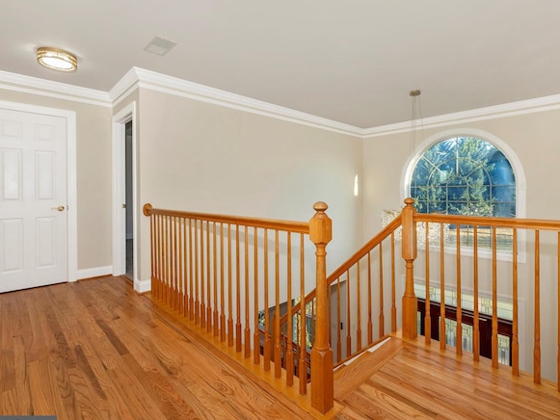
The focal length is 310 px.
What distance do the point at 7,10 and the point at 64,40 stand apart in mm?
421

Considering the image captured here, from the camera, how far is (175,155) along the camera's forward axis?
3487 mm

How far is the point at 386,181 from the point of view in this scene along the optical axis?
5.63m

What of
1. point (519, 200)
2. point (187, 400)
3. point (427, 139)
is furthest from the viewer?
point (427, 139)

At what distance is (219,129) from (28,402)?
9.98 ft

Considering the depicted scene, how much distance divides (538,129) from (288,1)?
12.9 feet

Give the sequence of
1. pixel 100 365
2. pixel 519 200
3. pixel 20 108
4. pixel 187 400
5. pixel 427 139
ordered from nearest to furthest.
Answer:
pixel 187 400
pixel 100 365
pixel 20 108
pixel 519 200
pixel 427 139

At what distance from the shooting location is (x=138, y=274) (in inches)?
130

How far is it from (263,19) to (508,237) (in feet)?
14.7

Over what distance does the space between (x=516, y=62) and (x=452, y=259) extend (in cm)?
303

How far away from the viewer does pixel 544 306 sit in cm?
394

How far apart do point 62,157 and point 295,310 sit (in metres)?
3.21

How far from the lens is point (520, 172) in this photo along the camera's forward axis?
4.19 meters

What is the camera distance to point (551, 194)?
12.9 ft

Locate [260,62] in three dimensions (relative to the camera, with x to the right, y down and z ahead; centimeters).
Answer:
(-18, -145, 301)

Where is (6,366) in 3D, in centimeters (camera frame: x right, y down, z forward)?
(-164, 94, 190)

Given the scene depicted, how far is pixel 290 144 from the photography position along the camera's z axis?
4697 millimetres

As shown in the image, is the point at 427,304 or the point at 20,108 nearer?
the point at 427,304

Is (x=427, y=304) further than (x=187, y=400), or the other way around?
(x=427, y=304)

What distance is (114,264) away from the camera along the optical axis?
12.9 ft

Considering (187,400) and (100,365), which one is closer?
(187,400)

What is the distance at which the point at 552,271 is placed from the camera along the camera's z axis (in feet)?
12.6

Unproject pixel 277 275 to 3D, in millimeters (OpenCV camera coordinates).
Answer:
(-15, 388, 1812)
